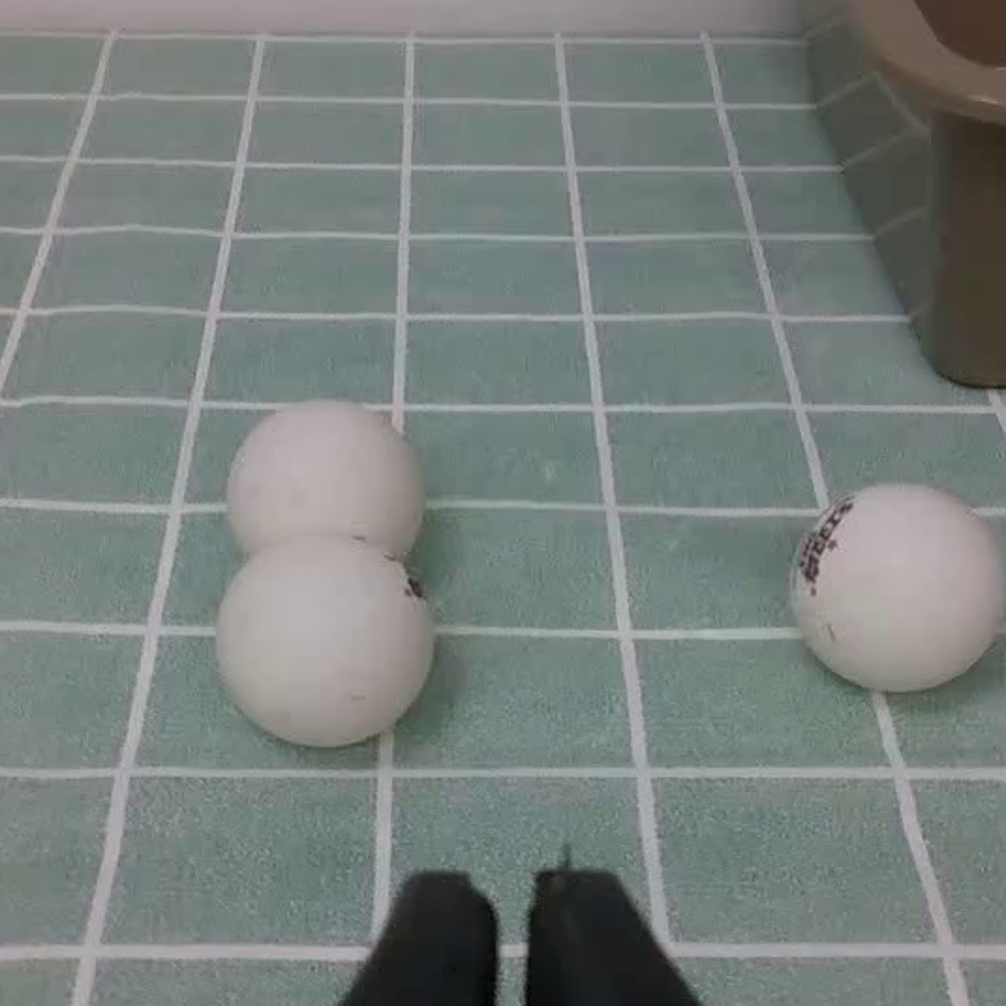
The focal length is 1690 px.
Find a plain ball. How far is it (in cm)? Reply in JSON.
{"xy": [325, 470], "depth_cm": 32.7}
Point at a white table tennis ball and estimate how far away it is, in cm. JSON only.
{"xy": [899, 563], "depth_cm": 30.7}
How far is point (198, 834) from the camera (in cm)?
30.0
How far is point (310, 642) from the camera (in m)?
0.293
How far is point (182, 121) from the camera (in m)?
0.505
